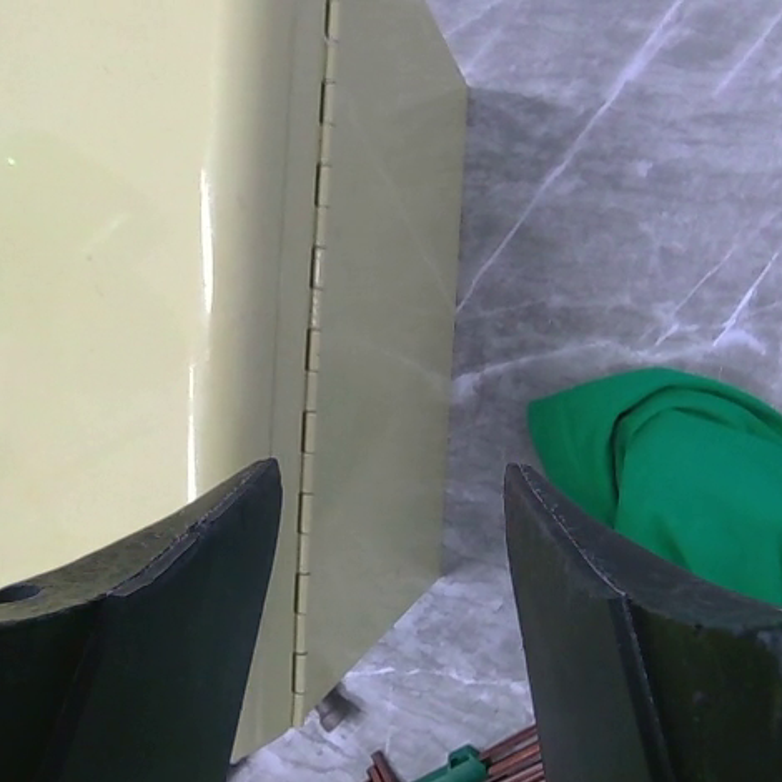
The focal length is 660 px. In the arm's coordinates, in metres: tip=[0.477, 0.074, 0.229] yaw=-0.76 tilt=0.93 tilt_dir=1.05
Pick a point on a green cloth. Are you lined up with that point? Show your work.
Green cloth: pixel (683, 461)
Going straight down, the gripper lands at: (526, 437)
Offset right in the image ≈ 0.074 m
Offset up in the image ≈ -0.007 m
Image right, in the arm's axes = (cos(yaw), sin(yaw)) = (cos(-0.76), sin(-0.76)) = (0.725, -0.689)
Image up, in the arm's axes = (-sin(yaw), cos(yaw)) = (0.689, 0.725)
Move = offset right · image right + offset up · image up = 0.074 · (0.725, -0.689) + (-0.007) · (0.689, 0.725) = (0.049, -0.056) m
Goal = tip + move = (0.477, 0.074) + (0.049, -0.056) = (0.526, 0.018) m
Length of the move = √(0.049² + (-0.056)²) = 0.074 m
Lined up (within 0.02 m)? 0.074 ≥ 0.02, so no
